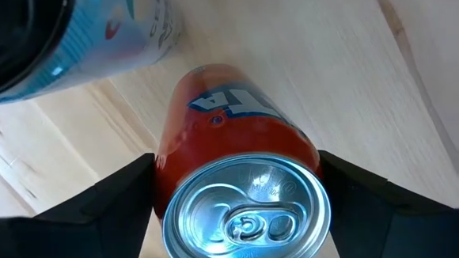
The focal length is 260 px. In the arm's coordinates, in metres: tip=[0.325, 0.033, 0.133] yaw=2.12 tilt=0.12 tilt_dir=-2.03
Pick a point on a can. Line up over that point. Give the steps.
Can: at (243, 206)
Spot straight below the gripper: (231, 166)
Offset right in the image ~ 0.003 m
Offset up in the image ~ -0.001 m
Image right, in the arm's axes = (cos(yaw), sin(yaw)) = (cos(2.12), sin(2.12)) = (-0.522, 0.853)
Image up, in the arm's axes = (-sin(yaw), cos(yaw)) = (-0.853, -0.522)
Move = offset right * image right + offset up * image up = 0.003 * (-0.522, 0.853) + (-0.001) * (-0.853, -0.522) = (-0.001, 0.003) m
Goal = tip + move = (0.325, 0.033) + (-0.001, 0.003) = (0.324, 0.036) m
Length of the move = sqrt((-0.001)**2 + 0.003**2) = 0.003 m
Already lined up (within 0.02 m)? 0.003 < 0.02, so yes
